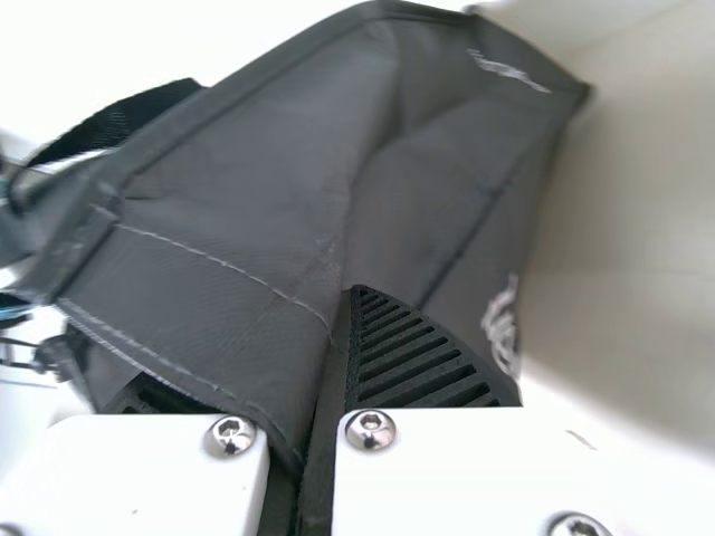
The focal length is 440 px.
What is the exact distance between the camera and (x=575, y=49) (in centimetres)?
38.2

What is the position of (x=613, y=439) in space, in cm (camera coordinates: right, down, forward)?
(16.5, 11.1, 28.0)

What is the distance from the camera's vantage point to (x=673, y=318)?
266 millimetres

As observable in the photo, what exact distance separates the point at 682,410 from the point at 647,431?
2.4 centimetres

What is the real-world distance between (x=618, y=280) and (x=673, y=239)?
43 millimetres

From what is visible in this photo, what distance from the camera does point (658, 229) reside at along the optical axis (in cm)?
28.8

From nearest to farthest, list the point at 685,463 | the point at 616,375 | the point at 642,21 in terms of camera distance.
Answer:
the point at 685,463 → the point at 616,375 → the point at 642,21

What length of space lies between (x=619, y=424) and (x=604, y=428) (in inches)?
0.42

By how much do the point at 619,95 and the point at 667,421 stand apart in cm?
24.1

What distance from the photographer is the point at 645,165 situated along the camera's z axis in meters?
0.31

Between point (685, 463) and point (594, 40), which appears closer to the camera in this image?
point (685, 463)

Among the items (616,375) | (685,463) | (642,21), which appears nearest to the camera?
(685,463)

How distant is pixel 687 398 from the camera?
0.816 feet

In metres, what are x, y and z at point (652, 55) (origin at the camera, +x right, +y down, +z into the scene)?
(0.218, -0.157, 0.322)

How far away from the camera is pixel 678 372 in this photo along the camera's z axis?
256 millimetres

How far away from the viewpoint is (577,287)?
1.091 ft

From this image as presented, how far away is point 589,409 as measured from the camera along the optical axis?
0.30 metres

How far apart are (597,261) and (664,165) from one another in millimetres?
77

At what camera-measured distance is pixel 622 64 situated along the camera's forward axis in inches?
13.54

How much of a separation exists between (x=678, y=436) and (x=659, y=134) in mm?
199

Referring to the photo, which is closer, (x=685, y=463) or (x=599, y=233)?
(x=685, y=463)

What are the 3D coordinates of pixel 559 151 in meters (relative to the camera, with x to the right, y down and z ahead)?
(0.175, -0.101, 0.381)
